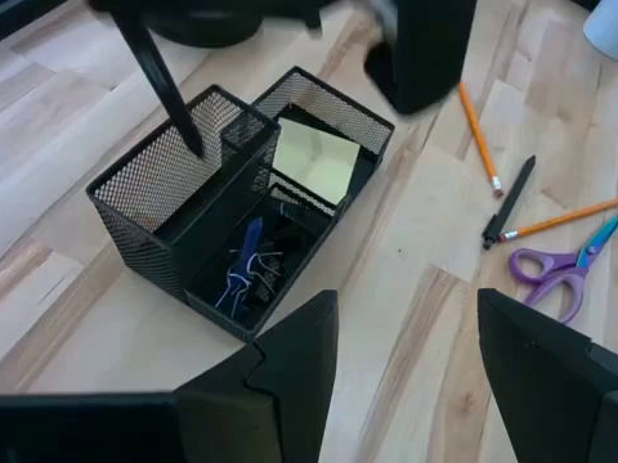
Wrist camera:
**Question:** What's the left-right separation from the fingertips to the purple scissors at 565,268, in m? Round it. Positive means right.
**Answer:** +0.16

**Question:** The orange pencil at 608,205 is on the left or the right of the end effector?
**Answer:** right

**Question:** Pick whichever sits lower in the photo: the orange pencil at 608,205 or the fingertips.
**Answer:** The fingertips.

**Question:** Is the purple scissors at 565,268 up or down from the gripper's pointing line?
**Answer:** down

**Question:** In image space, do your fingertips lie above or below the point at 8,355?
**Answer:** Above.

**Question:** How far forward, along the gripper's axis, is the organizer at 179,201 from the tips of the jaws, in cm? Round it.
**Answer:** 20

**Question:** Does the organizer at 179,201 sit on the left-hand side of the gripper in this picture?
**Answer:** Yes.

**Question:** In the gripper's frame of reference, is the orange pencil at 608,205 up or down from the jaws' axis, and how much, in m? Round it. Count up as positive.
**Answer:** -0.05

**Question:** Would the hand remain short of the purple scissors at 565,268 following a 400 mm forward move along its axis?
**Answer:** No.

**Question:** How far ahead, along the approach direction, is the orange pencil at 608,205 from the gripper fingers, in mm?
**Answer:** 285

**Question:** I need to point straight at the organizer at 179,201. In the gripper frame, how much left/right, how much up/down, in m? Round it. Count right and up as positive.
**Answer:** [-0.15, -0.03]

